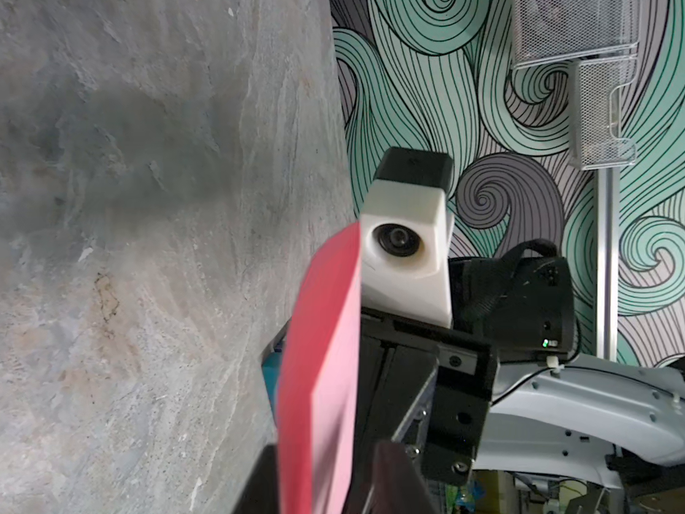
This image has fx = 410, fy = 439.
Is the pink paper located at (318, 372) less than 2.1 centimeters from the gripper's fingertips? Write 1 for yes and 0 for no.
0
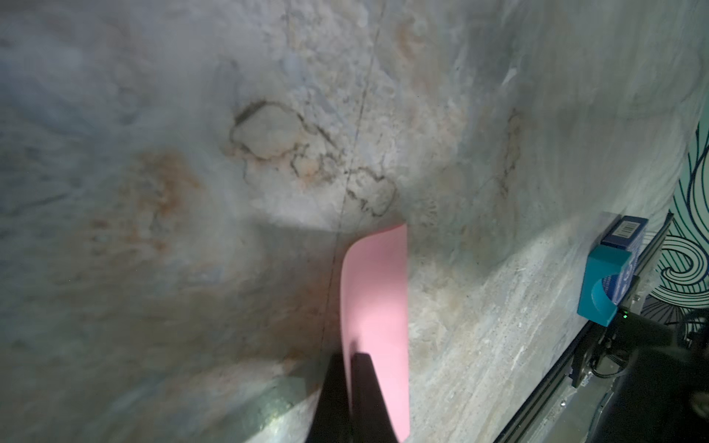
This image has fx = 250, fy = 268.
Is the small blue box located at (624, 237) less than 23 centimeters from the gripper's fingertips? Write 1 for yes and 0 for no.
0
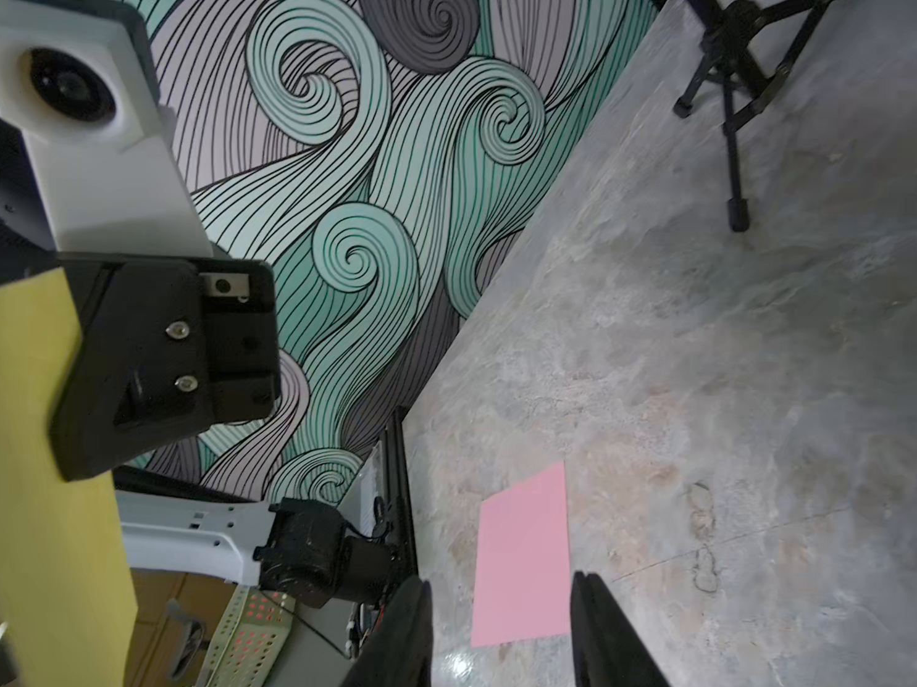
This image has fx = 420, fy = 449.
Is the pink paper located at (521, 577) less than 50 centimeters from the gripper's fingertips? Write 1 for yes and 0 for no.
1
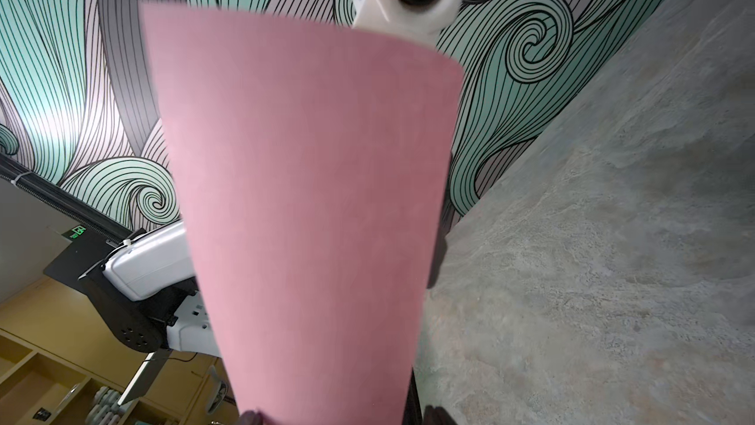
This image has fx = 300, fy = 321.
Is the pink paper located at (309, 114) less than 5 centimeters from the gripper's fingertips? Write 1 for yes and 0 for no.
0
